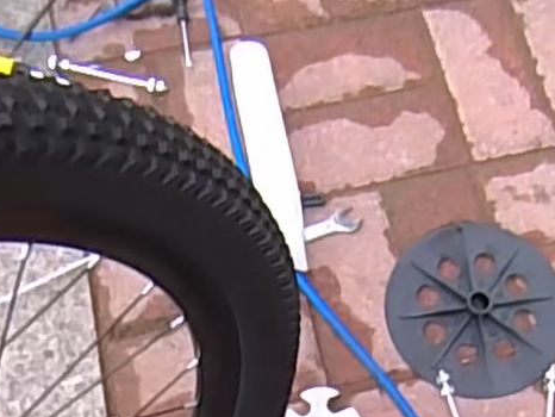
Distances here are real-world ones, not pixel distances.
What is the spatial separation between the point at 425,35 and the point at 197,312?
1.775 ft

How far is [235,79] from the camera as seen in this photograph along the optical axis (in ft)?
2.956

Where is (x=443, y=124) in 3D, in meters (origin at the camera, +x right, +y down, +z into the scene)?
(0.175, -0.088, 0.893)

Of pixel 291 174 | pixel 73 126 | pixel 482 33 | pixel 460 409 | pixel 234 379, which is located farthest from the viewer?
pixel 482 33

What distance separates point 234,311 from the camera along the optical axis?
530mm

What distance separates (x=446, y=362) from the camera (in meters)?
0.777

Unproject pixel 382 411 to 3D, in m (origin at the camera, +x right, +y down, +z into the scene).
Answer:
(0.096, 0.185, 0.766)

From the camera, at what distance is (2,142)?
338 mm

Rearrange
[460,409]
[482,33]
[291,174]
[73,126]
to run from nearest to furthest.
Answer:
[73,126] → [460,409] → [291,174] → [482,33]

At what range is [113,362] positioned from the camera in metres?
0.794

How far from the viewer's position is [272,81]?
2.930ft

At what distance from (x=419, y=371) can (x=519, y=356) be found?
0.096 m

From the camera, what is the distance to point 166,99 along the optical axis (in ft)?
3.005

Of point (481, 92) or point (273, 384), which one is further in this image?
point (481, 92)

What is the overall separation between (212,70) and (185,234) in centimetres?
50.3

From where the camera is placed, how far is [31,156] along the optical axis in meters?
0.348

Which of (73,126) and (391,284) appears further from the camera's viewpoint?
(391,284)

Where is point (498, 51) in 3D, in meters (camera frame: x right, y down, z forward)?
(0.243, -0.172, 0.935)

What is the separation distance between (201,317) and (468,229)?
392 mm

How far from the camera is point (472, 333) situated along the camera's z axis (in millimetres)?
788

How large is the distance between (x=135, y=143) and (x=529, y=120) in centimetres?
61.1

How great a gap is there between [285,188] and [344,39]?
0.215 metres

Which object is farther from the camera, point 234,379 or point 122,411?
point 122,411
